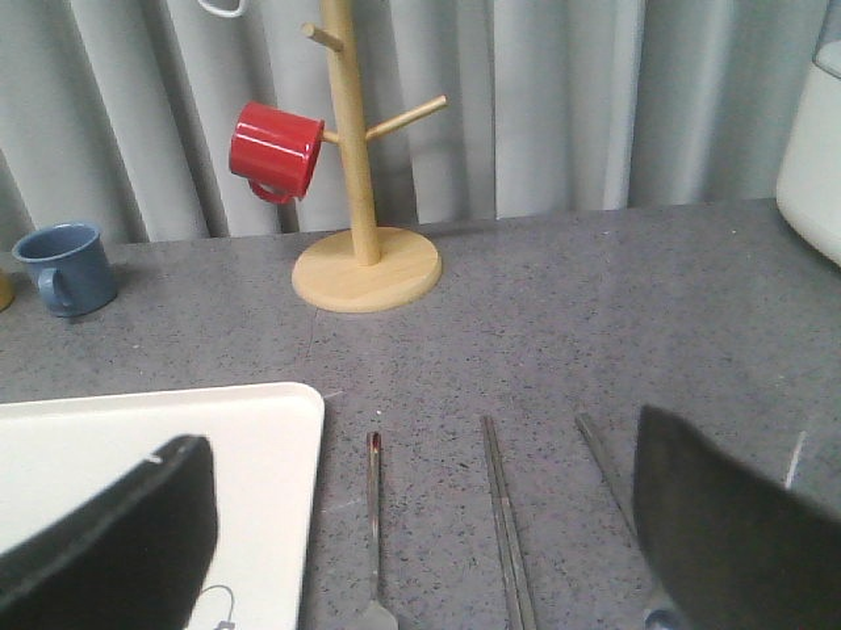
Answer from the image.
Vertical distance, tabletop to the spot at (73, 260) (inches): 2.2
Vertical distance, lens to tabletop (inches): 13.1
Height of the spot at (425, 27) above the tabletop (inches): 8.1
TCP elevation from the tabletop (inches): 9.5
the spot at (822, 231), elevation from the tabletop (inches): 1.5
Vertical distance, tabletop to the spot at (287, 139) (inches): 5.7
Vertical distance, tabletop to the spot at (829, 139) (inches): 4.4
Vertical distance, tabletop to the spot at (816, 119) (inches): 4.8
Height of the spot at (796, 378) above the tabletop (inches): 0.0
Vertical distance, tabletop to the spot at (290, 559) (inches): 0.0
